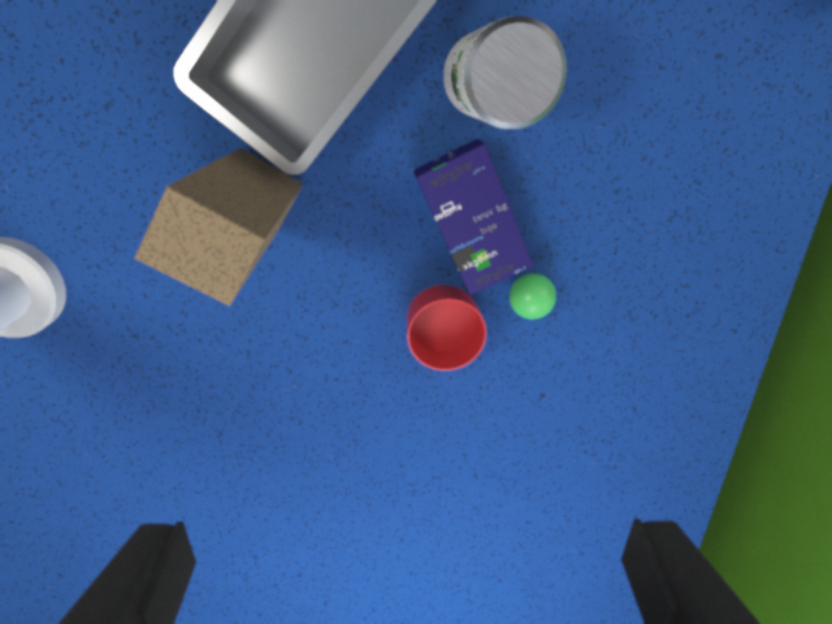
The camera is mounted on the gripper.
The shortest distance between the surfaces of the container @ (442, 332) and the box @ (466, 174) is 0.3 inches.
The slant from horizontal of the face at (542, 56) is 0 deg.
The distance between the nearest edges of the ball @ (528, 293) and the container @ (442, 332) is 1.2 inches.
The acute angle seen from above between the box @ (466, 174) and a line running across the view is 65 deg.
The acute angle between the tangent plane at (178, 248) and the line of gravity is 90 deg.
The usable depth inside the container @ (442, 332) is 1.4 inches.
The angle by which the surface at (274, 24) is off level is 0 deg.
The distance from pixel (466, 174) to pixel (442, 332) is 6.4 inches.
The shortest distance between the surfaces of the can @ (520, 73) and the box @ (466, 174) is 0.7 inches.
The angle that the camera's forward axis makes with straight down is 23 deg.
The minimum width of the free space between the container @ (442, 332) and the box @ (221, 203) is 5.5 inches.
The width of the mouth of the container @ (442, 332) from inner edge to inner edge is 2.7 inches.
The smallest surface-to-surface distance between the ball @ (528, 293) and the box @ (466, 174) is 0.5 inches.
